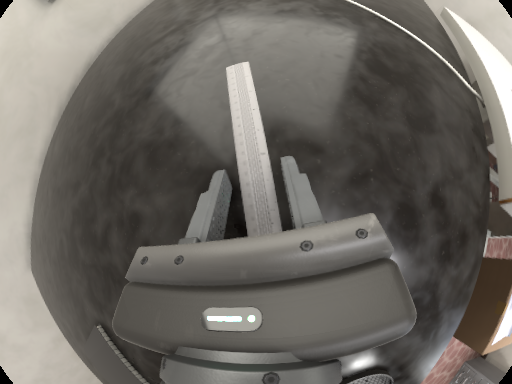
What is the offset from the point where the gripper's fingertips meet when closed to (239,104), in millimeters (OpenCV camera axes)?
(-16, -75, 25)

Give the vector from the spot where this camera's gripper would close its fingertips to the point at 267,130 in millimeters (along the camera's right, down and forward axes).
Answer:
(12, -43, 16)

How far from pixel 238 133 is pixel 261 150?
1.18 inches

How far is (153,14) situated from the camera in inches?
12.34

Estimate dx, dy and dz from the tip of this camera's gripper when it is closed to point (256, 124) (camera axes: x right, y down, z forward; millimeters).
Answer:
(1, -49, 17)

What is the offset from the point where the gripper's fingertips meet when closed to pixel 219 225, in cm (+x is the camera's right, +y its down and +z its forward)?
(-2.2, 3.7, -3.8)

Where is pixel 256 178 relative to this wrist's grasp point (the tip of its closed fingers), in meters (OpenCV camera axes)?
(0.001, 0.004, 0.007)

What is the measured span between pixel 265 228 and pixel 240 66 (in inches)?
7.40

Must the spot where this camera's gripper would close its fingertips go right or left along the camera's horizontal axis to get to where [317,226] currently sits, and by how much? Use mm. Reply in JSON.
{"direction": "right", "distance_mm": 24}

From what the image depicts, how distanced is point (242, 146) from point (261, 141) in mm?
18

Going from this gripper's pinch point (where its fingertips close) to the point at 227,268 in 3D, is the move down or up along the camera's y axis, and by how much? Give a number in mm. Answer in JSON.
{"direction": "down", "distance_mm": 42}

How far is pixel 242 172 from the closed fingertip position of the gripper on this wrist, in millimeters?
16

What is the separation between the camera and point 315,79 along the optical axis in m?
0.171

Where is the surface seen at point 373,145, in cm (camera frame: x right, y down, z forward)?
(11.1, -4.4, 14.9)

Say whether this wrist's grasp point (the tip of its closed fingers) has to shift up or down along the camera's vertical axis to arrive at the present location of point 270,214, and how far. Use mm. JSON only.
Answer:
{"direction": "down", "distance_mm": 34}

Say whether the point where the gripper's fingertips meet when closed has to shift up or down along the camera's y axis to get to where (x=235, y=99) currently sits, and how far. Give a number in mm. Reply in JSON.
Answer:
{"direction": "up", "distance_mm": 83}

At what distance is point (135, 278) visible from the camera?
64mm

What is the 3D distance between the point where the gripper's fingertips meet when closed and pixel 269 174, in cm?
1.4

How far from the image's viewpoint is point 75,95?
0.310 m

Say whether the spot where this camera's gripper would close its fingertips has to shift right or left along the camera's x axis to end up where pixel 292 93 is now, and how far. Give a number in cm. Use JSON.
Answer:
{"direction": "right", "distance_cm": 3.9}
